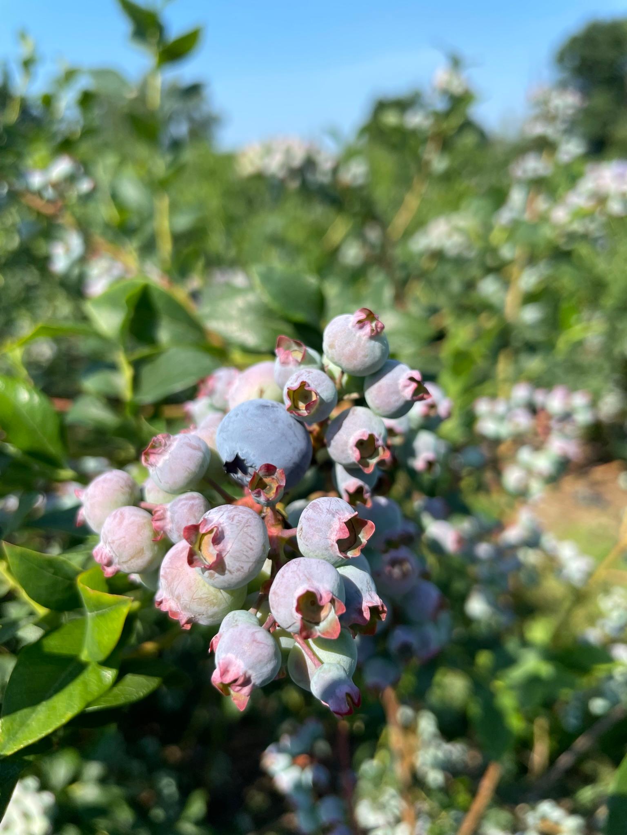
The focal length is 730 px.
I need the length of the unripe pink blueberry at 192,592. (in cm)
1.2
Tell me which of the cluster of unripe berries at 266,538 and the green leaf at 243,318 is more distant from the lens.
green leaf
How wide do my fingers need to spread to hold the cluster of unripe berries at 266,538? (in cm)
5.9
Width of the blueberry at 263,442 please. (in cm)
1.6
